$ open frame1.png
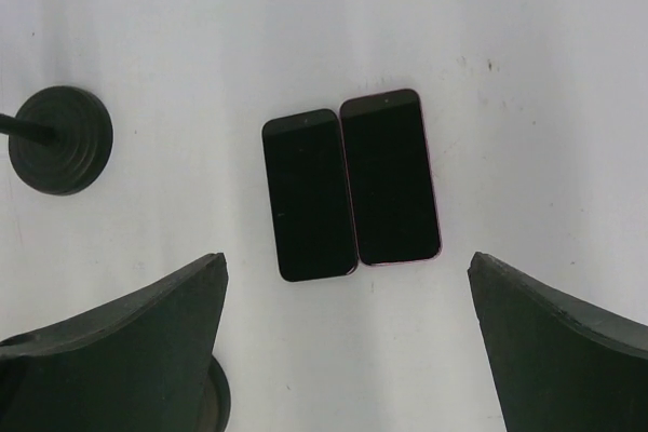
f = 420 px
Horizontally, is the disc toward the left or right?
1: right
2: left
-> 2: left
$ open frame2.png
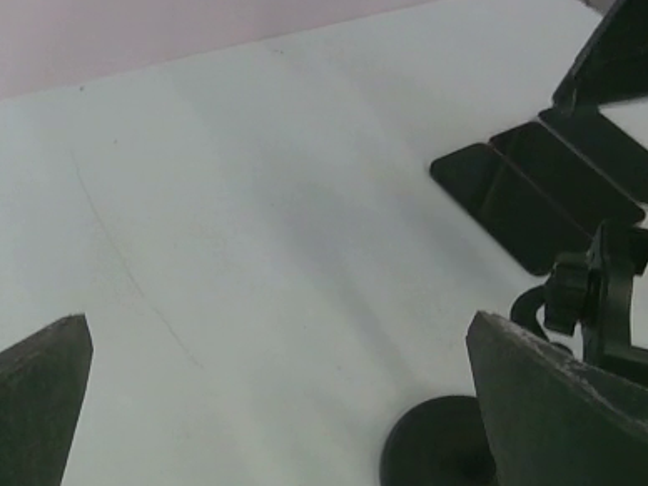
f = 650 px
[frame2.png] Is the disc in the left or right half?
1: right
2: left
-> 1: right
